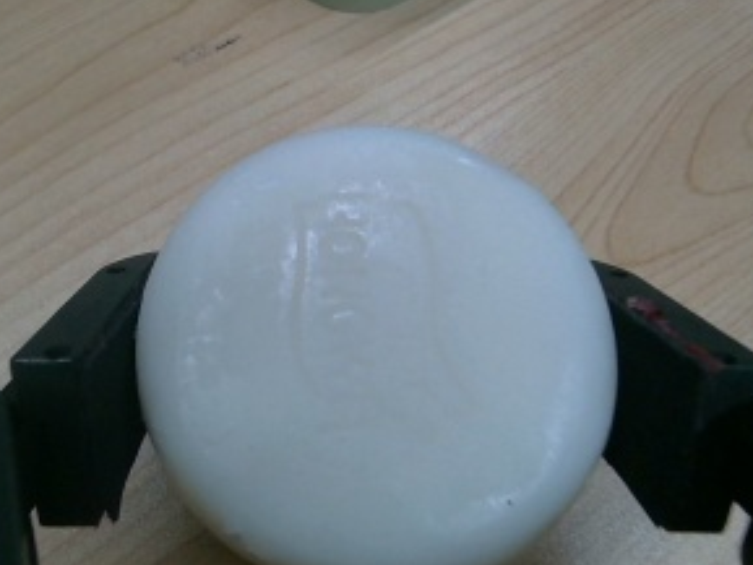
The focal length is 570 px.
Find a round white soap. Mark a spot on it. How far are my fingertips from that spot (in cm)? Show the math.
Where the fingertips would meet: pixel (350, 295), depth: about 11.4 cm
Round white soap: pixel (376, 358), depth: about 6.8 cm
Forward = object depth - fingertip depth = 6.8 - 11.4 = -4.6 cm
Right of the fingertips: about -0.1 cm
Down from the fingertips: about 0.5 cm
Distance = sqrt(forward^2 + right^2 + down^2) = sqrt((-4.6)^2 + (-0.1)^2 + 0.5^2) = 4.6 cm
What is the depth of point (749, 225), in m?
0.128
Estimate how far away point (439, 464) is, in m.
0.064
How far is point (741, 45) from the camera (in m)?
0.151
